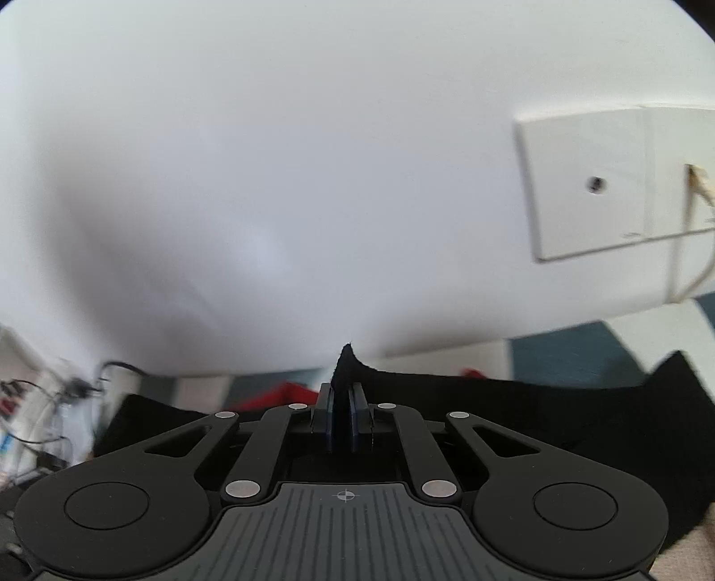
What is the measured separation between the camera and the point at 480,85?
0.123 metres

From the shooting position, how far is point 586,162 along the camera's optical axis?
0.132m

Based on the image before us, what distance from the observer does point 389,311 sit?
0.236 meters

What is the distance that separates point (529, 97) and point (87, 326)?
1.726 ft

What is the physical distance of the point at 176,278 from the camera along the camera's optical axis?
25.7 cm

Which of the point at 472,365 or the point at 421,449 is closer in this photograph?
the point at 421,449

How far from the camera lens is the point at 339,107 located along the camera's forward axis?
14.7 cm

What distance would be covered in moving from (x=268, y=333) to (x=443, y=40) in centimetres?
24.6

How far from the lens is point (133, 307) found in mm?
302

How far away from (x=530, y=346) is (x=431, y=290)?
0.082 meters

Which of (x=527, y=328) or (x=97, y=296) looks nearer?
(x=527, y=328)

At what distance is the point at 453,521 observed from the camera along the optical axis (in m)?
0.046

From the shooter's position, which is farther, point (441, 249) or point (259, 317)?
point (259, 317)

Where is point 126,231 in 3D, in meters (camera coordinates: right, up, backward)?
(-0.183, 0.066, -0.232)

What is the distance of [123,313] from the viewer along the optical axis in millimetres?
317

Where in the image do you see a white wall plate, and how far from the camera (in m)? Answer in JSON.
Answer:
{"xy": [595, 179], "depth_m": 0.136}

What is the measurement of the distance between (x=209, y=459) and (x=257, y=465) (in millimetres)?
13

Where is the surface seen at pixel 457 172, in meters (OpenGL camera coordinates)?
(0.060, 0.072, -0.159)
